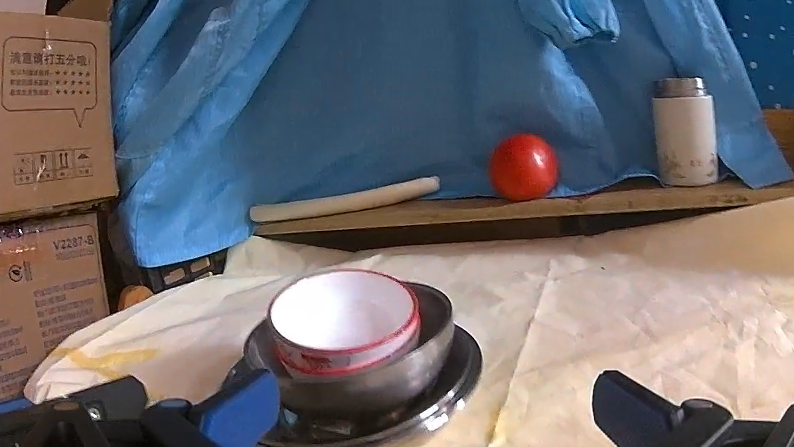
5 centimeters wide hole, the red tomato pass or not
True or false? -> false
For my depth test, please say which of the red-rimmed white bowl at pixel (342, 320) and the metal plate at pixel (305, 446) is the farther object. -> the red-rimmed white bowl
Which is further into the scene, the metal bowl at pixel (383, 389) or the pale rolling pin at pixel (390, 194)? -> the pale rolling pin
